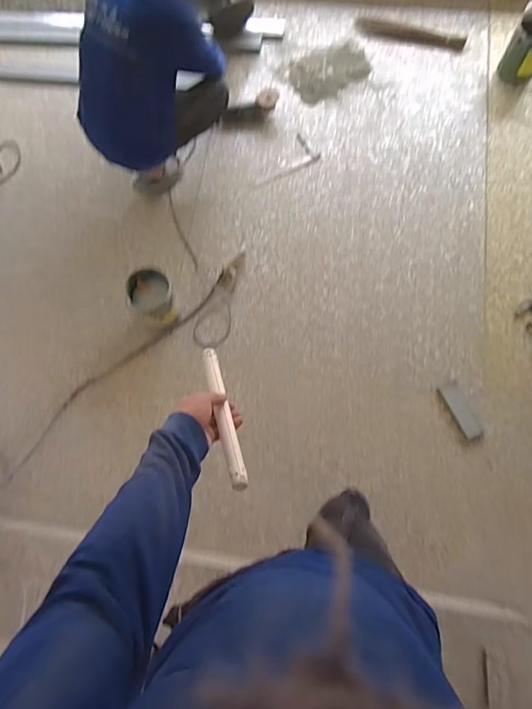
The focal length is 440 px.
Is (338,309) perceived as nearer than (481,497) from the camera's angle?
No

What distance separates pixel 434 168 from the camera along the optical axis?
6.217 feet

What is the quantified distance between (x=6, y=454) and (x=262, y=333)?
1040 millimetres

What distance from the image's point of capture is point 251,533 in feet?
4.977

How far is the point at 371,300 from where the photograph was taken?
5.727 feet

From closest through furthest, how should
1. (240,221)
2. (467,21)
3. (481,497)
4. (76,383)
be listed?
1. (481,497)
2. (76,383)
3. (240,221)
4. (467,21)

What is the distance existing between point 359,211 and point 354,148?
33.2 cm

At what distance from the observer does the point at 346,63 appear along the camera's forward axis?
2096mm

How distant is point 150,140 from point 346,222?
84.8cm

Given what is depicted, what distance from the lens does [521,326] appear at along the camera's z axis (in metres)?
1.679

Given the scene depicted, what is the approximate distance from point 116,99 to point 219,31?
0.973m

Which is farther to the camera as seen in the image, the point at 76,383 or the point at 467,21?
the point at 467,21

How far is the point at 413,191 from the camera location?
1.871 meters

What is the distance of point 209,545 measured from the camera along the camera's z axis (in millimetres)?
1500

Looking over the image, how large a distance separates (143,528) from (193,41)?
5.588 ft

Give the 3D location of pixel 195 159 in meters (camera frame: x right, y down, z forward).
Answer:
(-0.317, -0.874, 1.955)

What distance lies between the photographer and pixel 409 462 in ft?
5.114

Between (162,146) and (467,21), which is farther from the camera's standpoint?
(467,21)

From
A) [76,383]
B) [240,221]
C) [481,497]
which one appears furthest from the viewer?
[240,221]

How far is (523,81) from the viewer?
200.4 centimetres

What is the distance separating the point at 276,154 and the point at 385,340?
987mm

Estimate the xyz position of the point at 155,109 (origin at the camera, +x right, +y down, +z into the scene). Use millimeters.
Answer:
(-414, -916, 1630)

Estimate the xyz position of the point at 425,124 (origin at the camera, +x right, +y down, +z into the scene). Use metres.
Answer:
(0.723, -1.041, 1.970)
